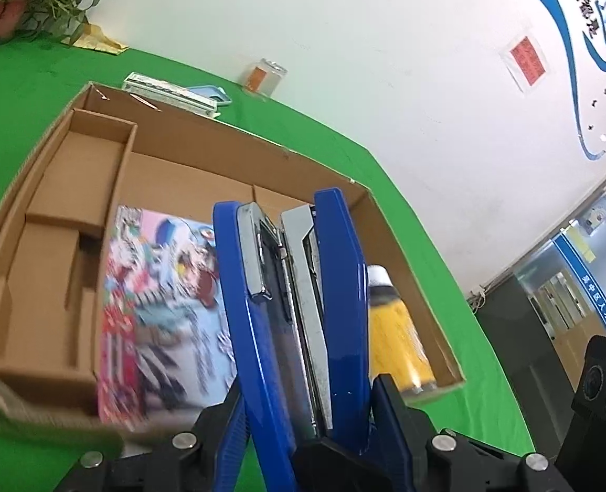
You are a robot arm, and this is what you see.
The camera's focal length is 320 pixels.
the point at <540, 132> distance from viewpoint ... 119.6 cm
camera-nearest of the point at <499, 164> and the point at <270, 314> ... the point at <270, 314>
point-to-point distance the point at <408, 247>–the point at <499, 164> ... 103.2 cm
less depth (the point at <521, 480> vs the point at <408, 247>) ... the point at <521, 480>
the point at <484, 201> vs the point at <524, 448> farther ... the point at <484, 201>
